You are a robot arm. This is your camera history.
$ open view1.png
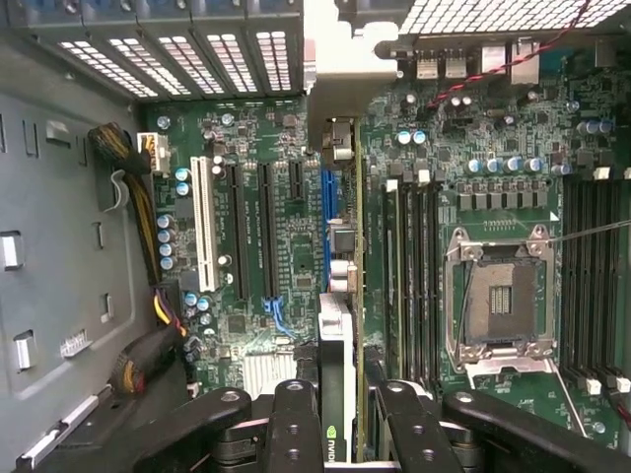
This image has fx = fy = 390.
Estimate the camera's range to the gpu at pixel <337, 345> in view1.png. 12.8 cm
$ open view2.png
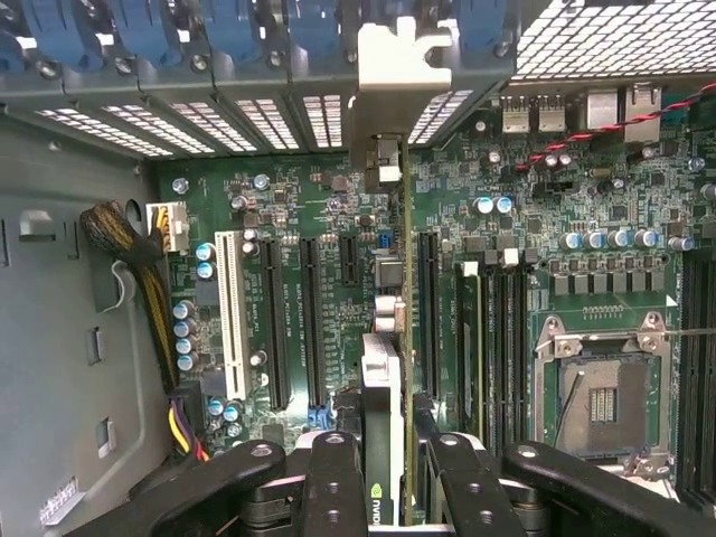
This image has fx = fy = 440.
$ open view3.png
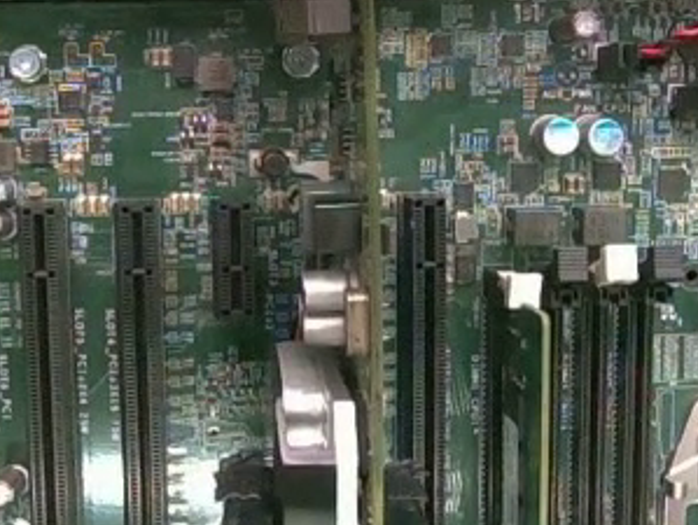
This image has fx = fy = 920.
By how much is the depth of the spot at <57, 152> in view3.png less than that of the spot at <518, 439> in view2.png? 4.8 cm
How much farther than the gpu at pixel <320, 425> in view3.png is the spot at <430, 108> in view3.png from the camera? 6.3 cm
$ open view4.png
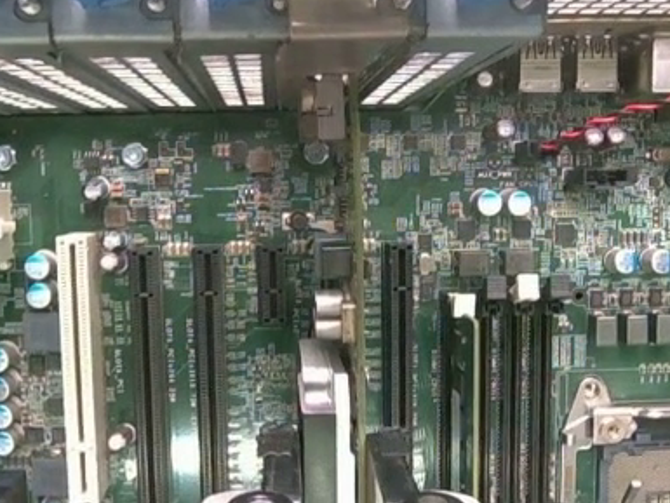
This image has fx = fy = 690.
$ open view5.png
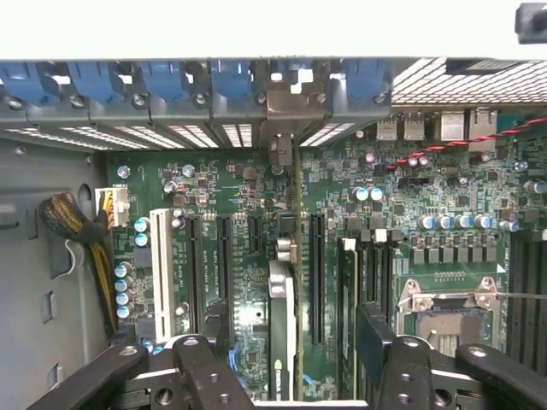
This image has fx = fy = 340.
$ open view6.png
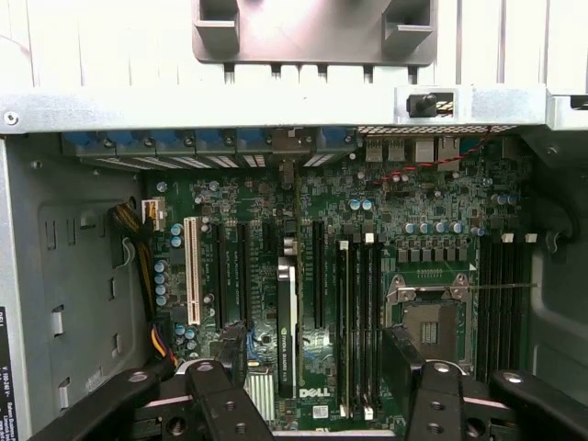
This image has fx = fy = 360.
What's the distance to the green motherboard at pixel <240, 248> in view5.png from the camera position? 22.6 cm
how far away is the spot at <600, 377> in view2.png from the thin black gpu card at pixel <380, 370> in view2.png 16.4 cm
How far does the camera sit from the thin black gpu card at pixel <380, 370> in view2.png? 13.6 cm
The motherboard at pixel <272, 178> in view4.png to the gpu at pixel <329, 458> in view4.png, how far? 9.8 cm
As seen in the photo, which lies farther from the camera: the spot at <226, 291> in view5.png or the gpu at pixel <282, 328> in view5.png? the spot at <226, 291> in view5.png
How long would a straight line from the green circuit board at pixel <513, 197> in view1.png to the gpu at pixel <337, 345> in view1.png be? 18.8 cm
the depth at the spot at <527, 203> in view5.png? 23.5 cm
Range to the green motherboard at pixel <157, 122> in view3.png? 19.4 cm
